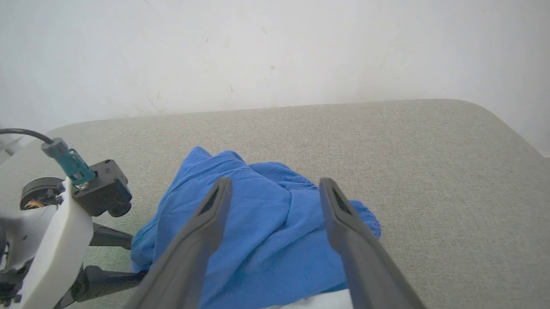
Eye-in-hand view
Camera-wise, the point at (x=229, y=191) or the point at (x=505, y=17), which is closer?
The nearer one is the point at (x=229, y=191).
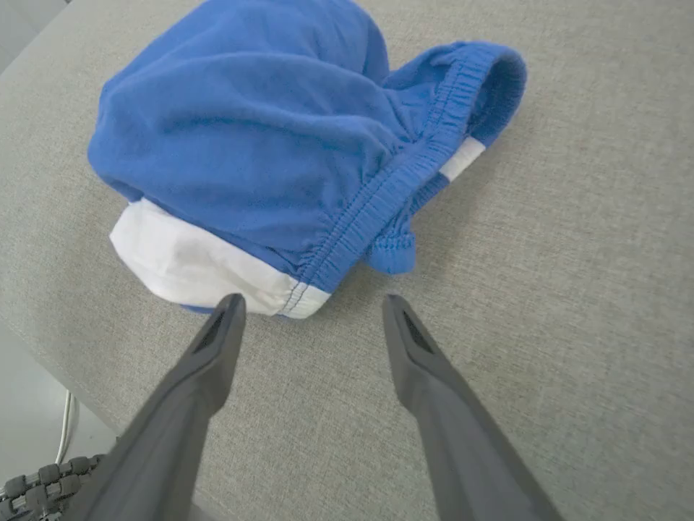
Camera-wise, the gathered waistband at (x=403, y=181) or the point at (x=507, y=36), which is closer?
The nearer one is the gathered waistband at (x=403, y=181).
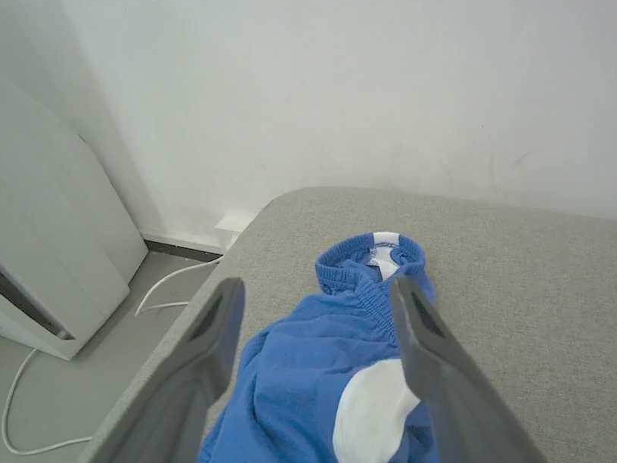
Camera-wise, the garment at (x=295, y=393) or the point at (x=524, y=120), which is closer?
The nearer one is the garment at (x=295, y=393).
